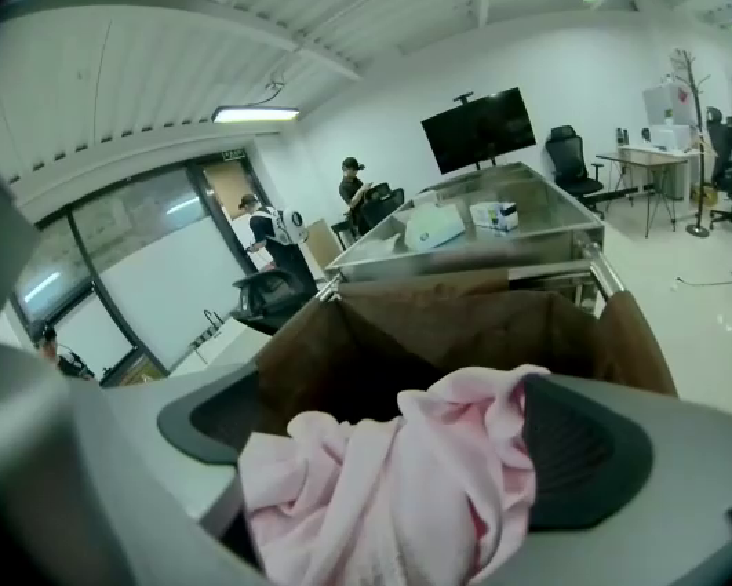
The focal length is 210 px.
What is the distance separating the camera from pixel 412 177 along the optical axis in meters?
2.74

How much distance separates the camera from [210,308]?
2420mm

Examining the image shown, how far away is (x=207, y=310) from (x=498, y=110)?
4.09 meters

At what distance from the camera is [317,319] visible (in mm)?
371

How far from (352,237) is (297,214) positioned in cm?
142.6

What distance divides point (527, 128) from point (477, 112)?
0.61 metres

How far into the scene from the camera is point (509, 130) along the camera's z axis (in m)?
1.59

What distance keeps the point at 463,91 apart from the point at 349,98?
1.66 metres

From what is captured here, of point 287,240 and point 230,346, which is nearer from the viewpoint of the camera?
point 230,346

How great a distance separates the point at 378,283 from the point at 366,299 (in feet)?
0.13

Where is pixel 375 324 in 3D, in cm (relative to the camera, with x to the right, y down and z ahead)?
(1.7, 5.8, 37.6)

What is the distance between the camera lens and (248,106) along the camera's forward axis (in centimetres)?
149.4

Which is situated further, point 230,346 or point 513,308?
point 230,346

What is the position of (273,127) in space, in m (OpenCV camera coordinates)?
(-1.584, -2.649, 2.662)

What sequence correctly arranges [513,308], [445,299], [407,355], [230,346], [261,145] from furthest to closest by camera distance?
[261,145], [230,346], [407,355], [445,299], [513,308]

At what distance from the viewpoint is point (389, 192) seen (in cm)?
193.9

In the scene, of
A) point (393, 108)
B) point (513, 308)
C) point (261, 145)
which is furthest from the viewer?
point (261, 145)

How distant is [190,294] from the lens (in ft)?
7.34

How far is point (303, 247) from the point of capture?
3.14m

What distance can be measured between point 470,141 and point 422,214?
91.63 inches

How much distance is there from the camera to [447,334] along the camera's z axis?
30.0 cm

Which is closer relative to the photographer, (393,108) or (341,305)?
(341,305)

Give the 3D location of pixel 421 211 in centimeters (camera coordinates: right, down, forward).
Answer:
(13.4, -19.8, 46.9)
